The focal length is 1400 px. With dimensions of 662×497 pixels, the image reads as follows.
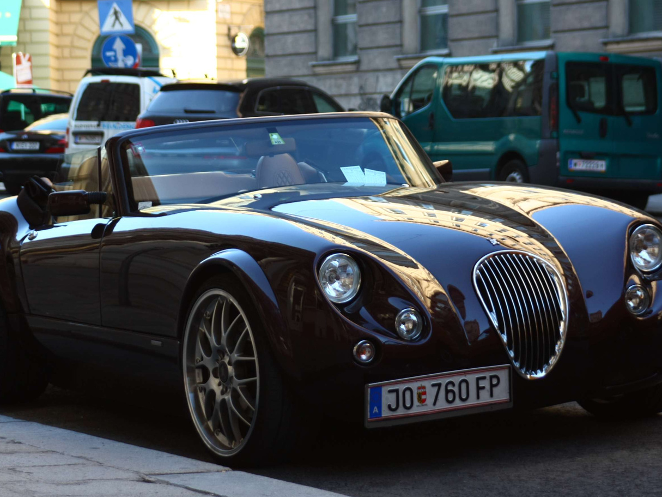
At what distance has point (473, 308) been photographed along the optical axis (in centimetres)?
451

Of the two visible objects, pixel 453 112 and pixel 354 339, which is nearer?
pixel 354 339

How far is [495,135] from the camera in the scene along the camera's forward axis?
17672 millimetres

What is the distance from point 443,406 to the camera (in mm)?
4460

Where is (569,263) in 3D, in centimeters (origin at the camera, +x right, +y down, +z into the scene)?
(81, 5, 477)

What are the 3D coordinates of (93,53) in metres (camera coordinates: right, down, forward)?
(-7.56, -6.22, 44.63)

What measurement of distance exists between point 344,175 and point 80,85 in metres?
16.5

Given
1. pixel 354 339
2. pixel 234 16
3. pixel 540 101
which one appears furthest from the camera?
pixel 234 16

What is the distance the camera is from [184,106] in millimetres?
17834

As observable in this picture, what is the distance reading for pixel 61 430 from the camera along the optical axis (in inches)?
209

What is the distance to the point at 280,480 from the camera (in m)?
4.33

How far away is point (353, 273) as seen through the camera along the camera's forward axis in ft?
14.6

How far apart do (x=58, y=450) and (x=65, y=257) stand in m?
1.08

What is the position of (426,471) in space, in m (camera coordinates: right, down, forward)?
(0.31, 0.73, 4.59)

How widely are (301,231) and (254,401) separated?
58cm

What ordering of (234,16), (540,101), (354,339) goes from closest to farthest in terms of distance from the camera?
(354,339), (540,101), (234,16)

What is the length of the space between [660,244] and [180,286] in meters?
1.73

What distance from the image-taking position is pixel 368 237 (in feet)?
15.2

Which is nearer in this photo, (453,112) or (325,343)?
(325,343)

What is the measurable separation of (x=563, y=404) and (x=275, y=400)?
169cm

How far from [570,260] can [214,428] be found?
135cm

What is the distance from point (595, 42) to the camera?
23808 millimetres

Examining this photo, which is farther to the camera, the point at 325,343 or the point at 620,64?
the point at 620,64
